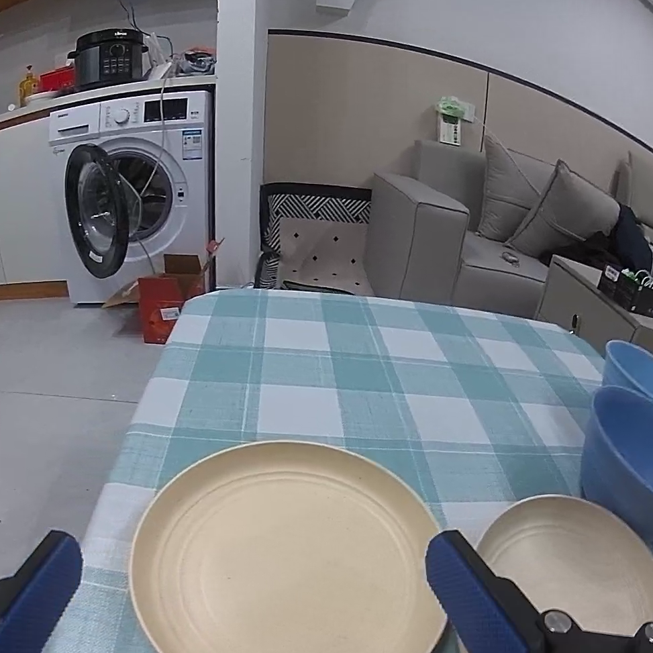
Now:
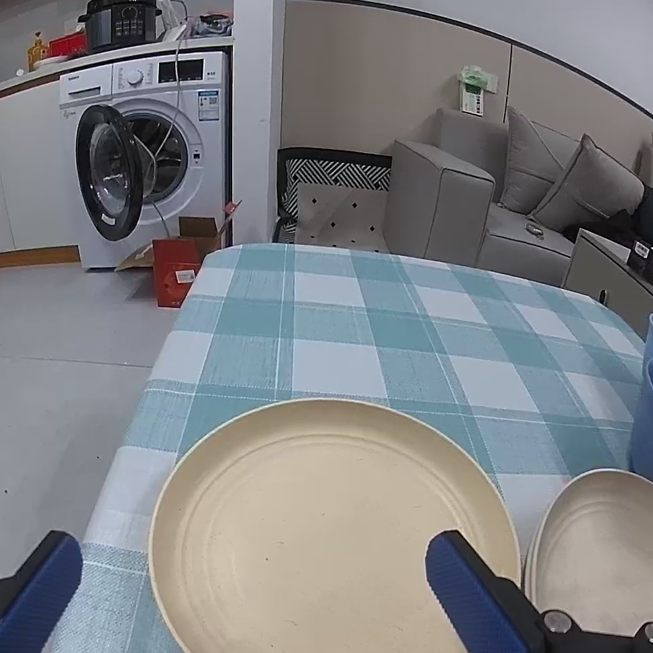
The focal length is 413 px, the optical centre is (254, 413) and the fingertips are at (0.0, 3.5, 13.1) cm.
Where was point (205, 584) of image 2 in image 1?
[178, 600]
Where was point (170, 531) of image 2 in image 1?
[148, 555]
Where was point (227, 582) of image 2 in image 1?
[196, 598]
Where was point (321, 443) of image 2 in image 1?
[280, 480]
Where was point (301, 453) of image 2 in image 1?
[263, 488]
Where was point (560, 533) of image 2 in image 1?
[498, 555]
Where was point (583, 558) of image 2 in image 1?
[523, 578]
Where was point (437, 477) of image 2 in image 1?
[382, 508]
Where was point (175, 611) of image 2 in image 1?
[152, 622]
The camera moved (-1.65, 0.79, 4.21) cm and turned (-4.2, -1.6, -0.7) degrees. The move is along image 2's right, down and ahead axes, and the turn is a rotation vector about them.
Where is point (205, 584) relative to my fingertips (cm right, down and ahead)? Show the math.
Same point in image 1: (178, 600)
Lens distortion: too large to triangulate
Depth ≈ 19.7 cm
Right of the camera ≈ -2.5 cm
Down from the camera ≈ 8.7 cm
From the fingertips = (right, down, depth) − fingertips = (-2.5, 8.7, 19.7) − (0.0, 3.5, 13.1) = (-2.5, 5.2, 6.6) cm
If I closed now, would that point be between the fingertips? no
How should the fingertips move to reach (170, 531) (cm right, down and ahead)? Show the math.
Same point in image 1: (148, 555)
Lens distortion: too large to triangulate
Depth ≈ 20.6 cm
Right of the camera ≈ -4.4 cm
Down from the camera ≈ 6.2 cm
From the fingertips = (right, down, depth) − fingertips = (-4.4, 6.2, 20.6) − (0.0, 3.5, 13.1) = (-4.4, 2.7, 7.5) cm
If I closed now, would that point be between the fingertips? no
